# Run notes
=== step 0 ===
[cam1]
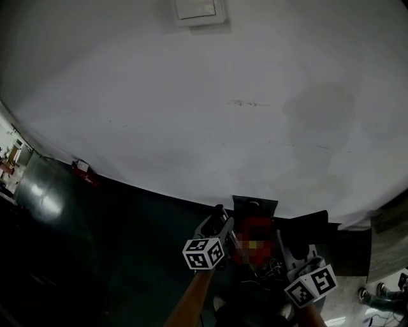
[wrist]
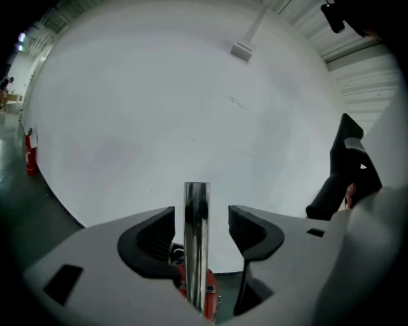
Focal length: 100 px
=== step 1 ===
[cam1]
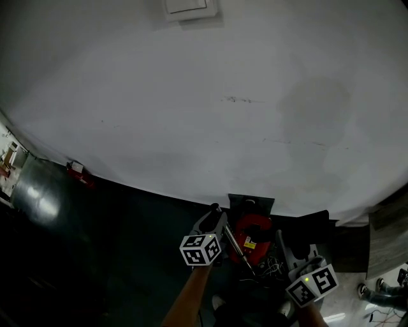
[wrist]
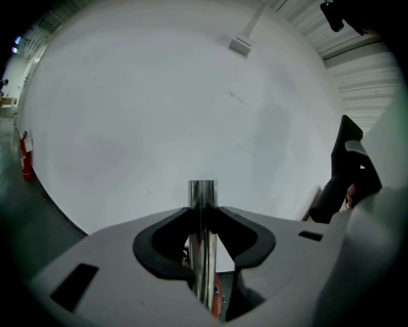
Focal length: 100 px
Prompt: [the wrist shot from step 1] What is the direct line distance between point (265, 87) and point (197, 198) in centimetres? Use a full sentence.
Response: Point (265, 87) and point (197, 198) are 47.5 centimetres apart.

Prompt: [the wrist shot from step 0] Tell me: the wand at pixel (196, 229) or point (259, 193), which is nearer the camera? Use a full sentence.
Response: Measured from the camera, the closer of the wand at pixel (196, 229) and point (259, 193) is the wand at pixel (196, 229).

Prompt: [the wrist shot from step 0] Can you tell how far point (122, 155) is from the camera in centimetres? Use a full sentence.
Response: Point (122, 155) is at a depth of 28.4 centimetres.

